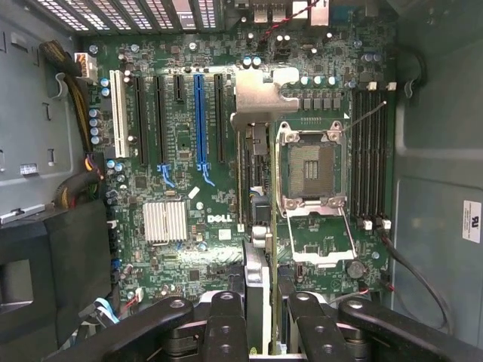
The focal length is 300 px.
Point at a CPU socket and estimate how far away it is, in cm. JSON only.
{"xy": [311, 157], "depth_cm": 31.7}
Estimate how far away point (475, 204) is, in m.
0.218
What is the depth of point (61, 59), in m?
0.238
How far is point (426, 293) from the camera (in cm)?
27.4
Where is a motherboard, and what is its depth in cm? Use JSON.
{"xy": [208, 177], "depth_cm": 31.8}
